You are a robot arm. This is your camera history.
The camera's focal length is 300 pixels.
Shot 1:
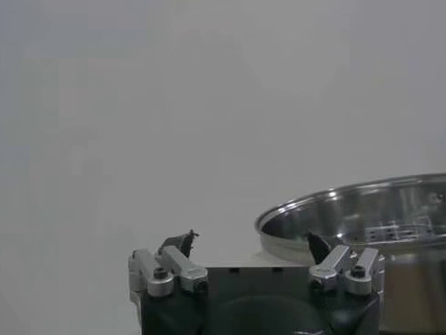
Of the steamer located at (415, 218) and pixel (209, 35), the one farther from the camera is pixel (209, 35).
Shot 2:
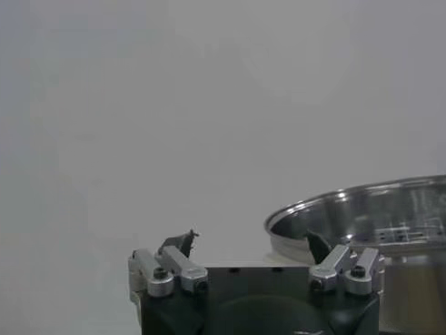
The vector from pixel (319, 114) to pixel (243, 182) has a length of 23 cm.
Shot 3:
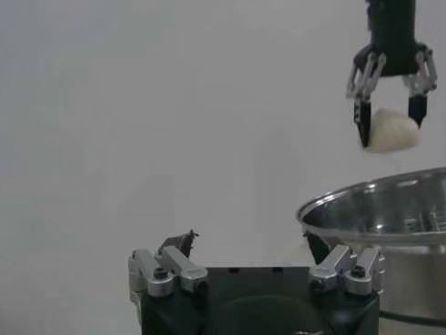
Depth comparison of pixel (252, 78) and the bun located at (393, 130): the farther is pixel (252, 78).
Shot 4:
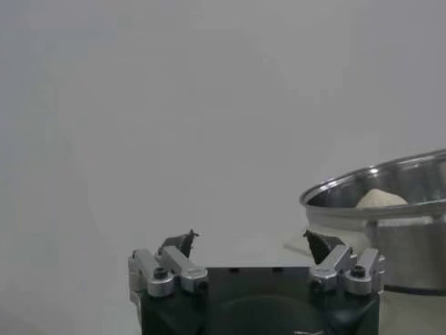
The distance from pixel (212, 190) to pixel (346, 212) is 40 cm.
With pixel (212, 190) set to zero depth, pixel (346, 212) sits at -38 cm.
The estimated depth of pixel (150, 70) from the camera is 62 cm.
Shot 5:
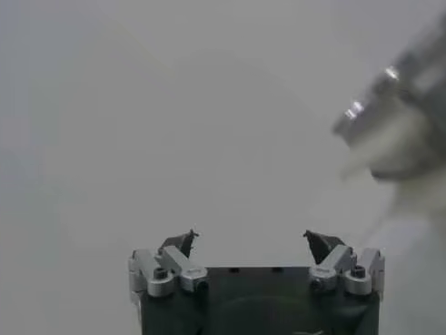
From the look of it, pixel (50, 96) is 56 cm from the camera.
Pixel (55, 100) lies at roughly 56 cm from the camera.
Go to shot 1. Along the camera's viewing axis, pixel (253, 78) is 65 cm out.
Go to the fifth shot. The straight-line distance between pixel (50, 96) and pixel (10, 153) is 13 cm.
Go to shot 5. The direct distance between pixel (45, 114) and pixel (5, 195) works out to 16 cm.
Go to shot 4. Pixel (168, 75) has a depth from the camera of 62 cm.
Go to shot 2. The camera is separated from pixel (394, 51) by 72 cm.
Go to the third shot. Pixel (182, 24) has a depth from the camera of 62 cm.
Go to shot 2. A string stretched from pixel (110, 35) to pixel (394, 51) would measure 65 cm.
